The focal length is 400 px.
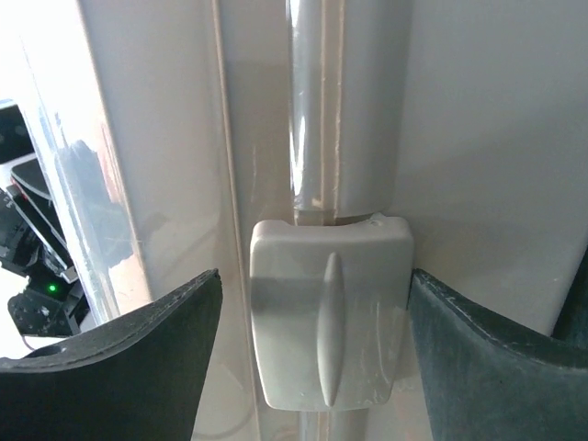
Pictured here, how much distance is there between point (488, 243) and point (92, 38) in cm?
14.9

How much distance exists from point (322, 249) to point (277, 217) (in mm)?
22

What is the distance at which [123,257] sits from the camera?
0.525 ft

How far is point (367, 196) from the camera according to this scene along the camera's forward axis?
135 mm

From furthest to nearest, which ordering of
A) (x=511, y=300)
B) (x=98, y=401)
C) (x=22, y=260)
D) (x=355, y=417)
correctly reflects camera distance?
(x=22, y=260) > (x=355, y=417) > (x=511, y=300) > (x=98, y=401)

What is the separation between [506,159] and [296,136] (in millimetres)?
72

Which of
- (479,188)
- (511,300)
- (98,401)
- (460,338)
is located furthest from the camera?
(511,300)

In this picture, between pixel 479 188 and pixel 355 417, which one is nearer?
pixel 479 188

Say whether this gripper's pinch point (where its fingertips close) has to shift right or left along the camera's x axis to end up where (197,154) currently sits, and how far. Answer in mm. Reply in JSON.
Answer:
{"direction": "left", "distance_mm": 34}

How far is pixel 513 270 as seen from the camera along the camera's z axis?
0.153 metres

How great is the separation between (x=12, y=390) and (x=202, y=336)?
0.077 meters

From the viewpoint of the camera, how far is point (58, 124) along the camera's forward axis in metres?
0.142

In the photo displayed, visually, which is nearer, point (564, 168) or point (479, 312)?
point (479, 312)

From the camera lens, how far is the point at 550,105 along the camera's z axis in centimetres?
12.3

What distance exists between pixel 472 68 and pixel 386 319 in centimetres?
9.0

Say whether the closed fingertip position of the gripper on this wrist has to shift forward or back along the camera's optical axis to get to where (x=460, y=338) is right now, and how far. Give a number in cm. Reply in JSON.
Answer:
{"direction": "back", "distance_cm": 5.9}

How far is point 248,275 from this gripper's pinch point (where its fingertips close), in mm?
20

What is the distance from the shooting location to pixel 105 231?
0.515 ft

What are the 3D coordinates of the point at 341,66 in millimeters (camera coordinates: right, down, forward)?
(14, -45, 115)

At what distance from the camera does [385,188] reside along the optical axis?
135 millimetres

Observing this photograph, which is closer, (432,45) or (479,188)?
(432,45)

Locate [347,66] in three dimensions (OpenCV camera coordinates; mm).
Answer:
(16, -45, 115)

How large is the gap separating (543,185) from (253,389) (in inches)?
6.17

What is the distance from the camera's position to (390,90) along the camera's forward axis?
0.120 metres

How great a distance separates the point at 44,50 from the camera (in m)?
0.129

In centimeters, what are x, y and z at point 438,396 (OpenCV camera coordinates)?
(4.0, 4.9, 10.7)

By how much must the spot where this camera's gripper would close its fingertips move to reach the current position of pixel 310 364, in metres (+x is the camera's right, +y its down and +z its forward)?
(0.006, 0.037, 0.004)
